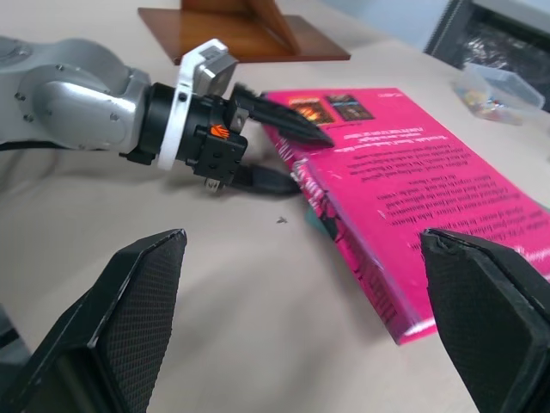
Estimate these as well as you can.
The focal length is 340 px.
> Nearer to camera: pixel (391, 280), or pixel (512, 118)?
Pixel (391, 280)
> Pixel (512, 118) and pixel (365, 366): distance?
Approx. 52.4 centimetres
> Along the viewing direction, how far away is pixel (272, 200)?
Approx. 28.2 centimetres
